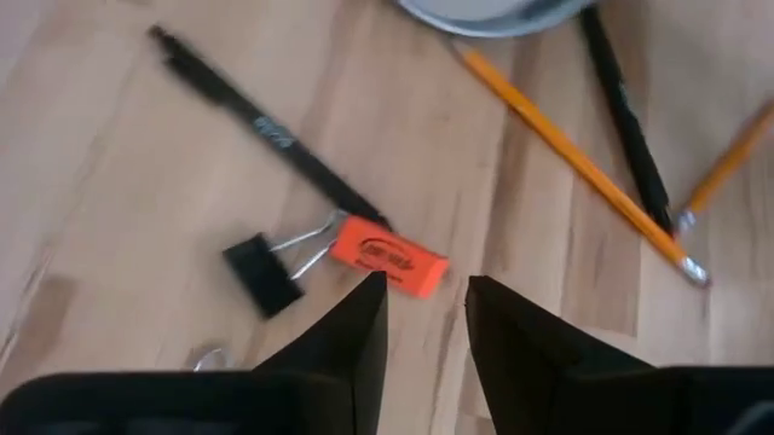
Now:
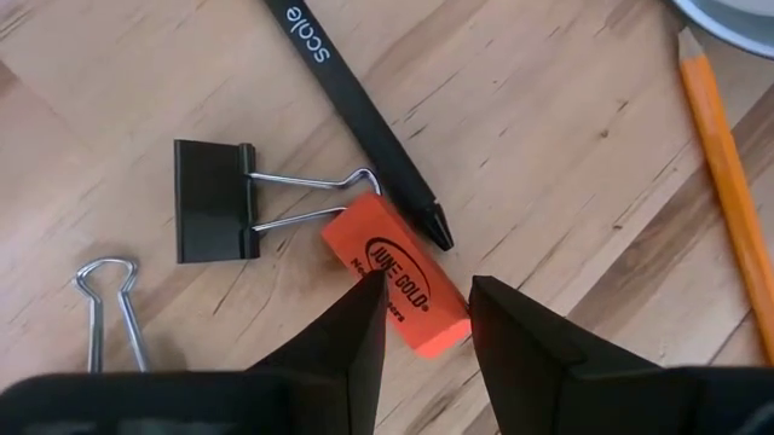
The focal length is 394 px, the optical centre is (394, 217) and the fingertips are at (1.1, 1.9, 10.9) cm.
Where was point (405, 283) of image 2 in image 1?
[393, 257]
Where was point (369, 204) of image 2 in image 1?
[349, 224]
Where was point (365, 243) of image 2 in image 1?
[358, 247]
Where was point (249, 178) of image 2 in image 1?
[272, 252]
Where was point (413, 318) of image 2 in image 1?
[407, 277]
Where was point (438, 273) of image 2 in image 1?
[408, 243]
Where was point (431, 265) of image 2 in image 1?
[401, 241]
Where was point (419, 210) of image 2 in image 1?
[375, 219]
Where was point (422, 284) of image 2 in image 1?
[403, 254]
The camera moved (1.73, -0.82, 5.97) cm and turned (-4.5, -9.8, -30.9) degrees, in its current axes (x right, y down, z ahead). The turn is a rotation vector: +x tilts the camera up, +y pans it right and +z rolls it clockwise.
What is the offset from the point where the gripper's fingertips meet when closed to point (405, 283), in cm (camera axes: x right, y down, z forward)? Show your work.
Match in image 1: (393, 257)
Lens distortion: small
With the camera's turn undone = (393, 257) rotated by (4.5, 9.8, 30.9) degrees = (445, 239)
Disparity in y = 239 - 283 = -44 px
Pixels from centre = 239 - 217 = 22 px
Depth = (focal length * move down - pixels from centre * move ahead) / disparity = (394 * (-0.82) - 22 * 5.97) / (-44) = (-323.08 - 131.34) / (-44) = -454.42 / (-44) = 10.3 cm
Right of the camera = (x - centre x) * depth / focal length = (405 - 394) * 10.3 / 394 = 0.3 cm
Down from the camera = (y - centre y) * depth / focal length = (283 - 217) * 10.3 / 394 = 1.7 cm
Offset = (right, down, depth) - fingertips = (0.3, 1.7, 10.3) - (1.1, 1.9, 10.9) = (-0.8, -0.2, -0.6) cm
Between the fingers? yes
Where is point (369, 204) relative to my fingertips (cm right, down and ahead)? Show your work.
Match in image 1: (349, 224)
Lens distortion: small
With the camera's turn undone = (349, 224) rotated by (4.5, 9.8, 30.9) degrees = (424, 188)
Disparity in x = 424 - 369 = 55 px
Pixels from centre = 424 - 394 = 30 px
Depth = (focal length * move right - pixels from centre * move ahead) / disparity = (394 * 1.73 - 30 * 5.97) / 55 = (681.62 - 179.1) / 55 = 502.52 / 55 = 9.1 cm
Right of the camera = (x - centre x) * depth / focal length = (369 - 394) * 9.1 / 394 = -0.6 cm
Down from the camera = (y - centre y) * depth / focal length = (204 - 217) * 9.1 / 394 = -0.3 cm
Offset = (right, down, depth) - fingertips = (-0.6, -0.3, 9.1) - (1.1, 1.9, 10.9) = (-1.7, -2.2, -1.8) cm
Between the fingers? no
